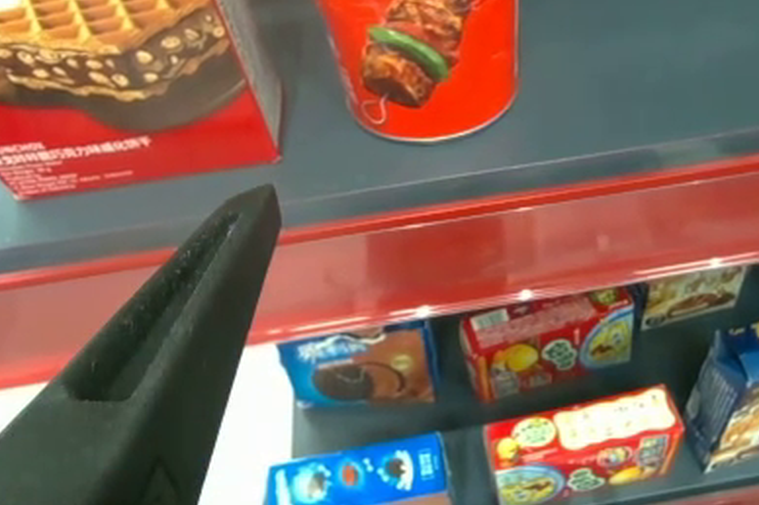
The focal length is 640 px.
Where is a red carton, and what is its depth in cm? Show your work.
Location: (538, 341)
Edges: (466, 362), (632, 316)
Size in the image = √((632 - 466)² + (362 - 316)²) = 172 px
Real size ≈ 14.1 cm
Depth = focal length × real size / size in the image = 640 × 14.1 / 172 = 52.5 cm
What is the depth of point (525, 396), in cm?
55.5
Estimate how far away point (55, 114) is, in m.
0.20
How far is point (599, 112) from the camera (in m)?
0.23
